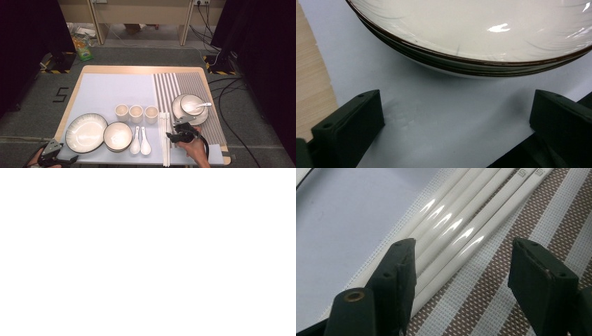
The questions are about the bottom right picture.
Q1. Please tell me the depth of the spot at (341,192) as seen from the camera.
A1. 14.8 centimetres.

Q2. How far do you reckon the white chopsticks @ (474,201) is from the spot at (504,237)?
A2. They're about 2.7 centimetres apart.

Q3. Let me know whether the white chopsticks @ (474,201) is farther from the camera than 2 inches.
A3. Yes.

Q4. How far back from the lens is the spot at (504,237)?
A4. Depth: 13.1 centimetres.

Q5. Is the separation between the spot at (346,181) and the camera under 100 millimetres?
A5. No.

